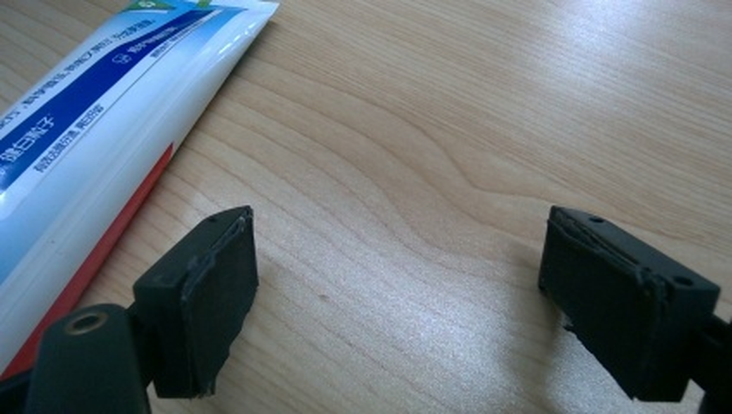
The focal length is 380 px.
Question: distance camera the spot at pixel 42,37
Answer: The range from the camera to the spot at pixel 42,37 is 15.5 cm.

Question: Can you tell how far the blue-white toothpaste tube at 94,112 is from the camera?
Answer: The camera's distance to the blue-white toothpaste tube at 94,112 comes out to 9.9 cm.

Question: what is distance between the spot at pixel 696,130 and the blue-white toothpaste tube at 94,112
Answer: distance from the spot at pixel 696,130 to the blue-white toothpaste tube at 94,112 is roughly 18.9 cm

Question: i need the depth for the spot at pixel 100,47
Answer: The spot at pixel 100,47 appears at a camera distance of 11.7 cm.

Question: How much distance lies between the spot at pixel 213,344 and the spot at pixel 100,47, point to point?
Answer: The direct distance between the spot at pixel 213,344 and the spot at pixel 100,47 works out to 10.5 cm.

